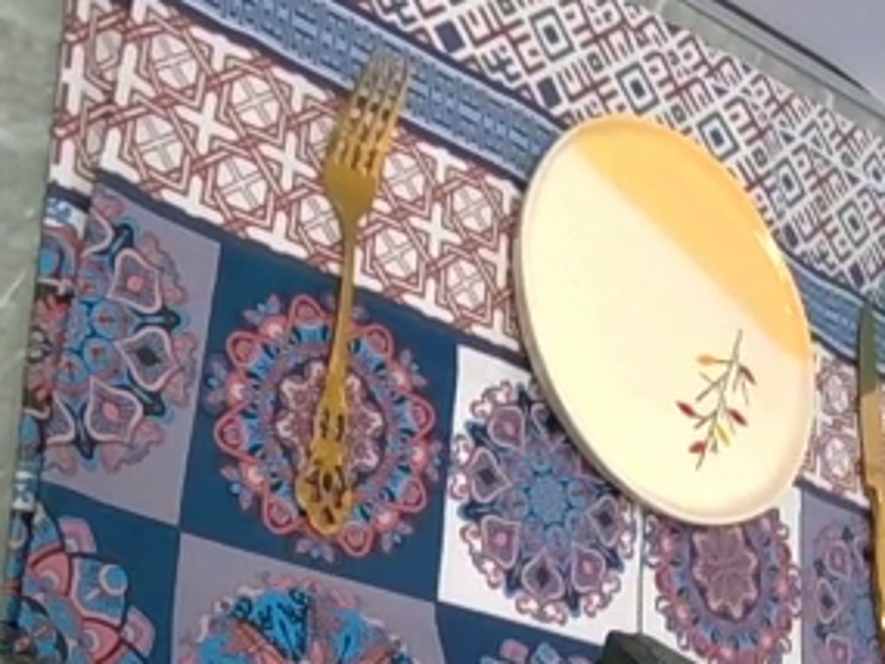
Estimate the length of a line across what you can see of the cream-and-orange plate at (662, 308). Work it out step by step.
Physical size ≈ 20.6 cm
Opposite edges: (578, 125), (746, 516)
Size in pixels = √((746 - 578)² + (516 - 125)²) = 426 px
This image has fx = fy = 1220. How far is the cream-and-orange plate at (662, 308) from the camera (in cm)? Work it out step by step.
Depth = focal length · physical size / size in pixels = 1220 · 20.6 / 426 = 59.0 cm
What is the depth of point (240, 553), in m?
0.442
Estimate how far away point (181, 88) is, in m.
0.471
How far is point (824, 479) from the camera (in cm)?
65.1
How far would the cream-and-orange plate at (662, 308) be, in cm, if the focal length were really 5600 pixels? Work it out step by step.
Depth = focal length · physical size / size in pixels = 5600 · 20.6 / 426 = 270.8 cm
